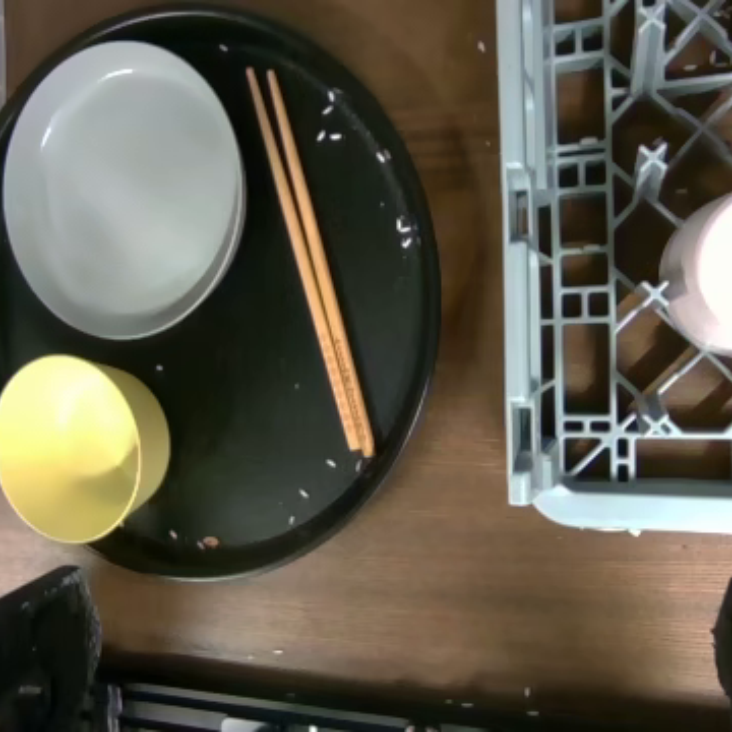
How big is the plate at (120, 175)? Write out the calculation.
Actual size: about 18.9 cm
Edges: (123, 41), (123, 338)
Apparent size = 338 - 41 = 297 px
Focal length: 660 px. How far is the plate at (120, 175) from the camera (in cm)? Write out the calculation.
Depth = focal length * actual size / apparent size = 660 * 18.9 / 297 = 42.0 cm
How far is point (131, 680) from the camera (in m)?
0.47
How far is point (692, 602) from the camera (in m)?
0.36
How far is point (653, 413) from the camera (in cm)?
32.9
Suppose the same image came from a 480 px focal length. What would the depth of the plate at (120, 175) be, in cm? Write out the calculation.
Depth = focal length * actual size / apparent size = 480 * 18.9 / 297 = 30.5 cm
